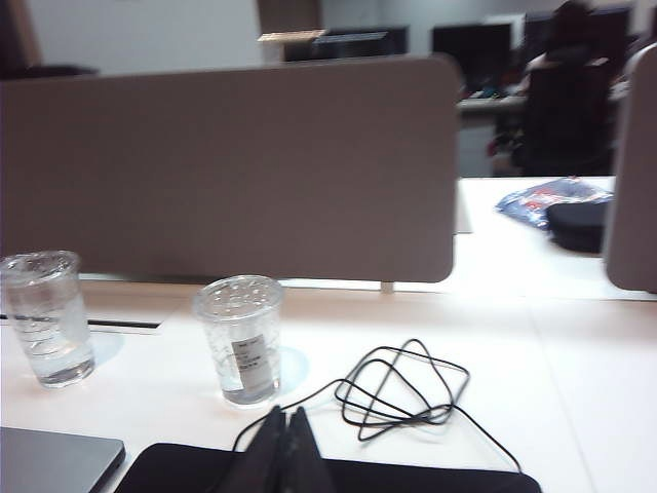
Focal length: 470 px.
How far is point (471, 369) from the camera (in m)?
0.544
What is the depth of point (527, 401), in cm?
49.0
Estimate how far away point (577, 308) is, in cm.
65.6
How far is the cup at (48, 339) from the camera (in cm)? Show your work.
Actual size ~ 16.0 cm
Opposite edges: (35, 253), (56, 387)
Size in pixels = sqrt((56 - 35)**2 + (387 - 253)**2) = 136 px
Depth = focal length * actual size / size in pixels = 470 * 16.0 / 136 = 55.3 cm
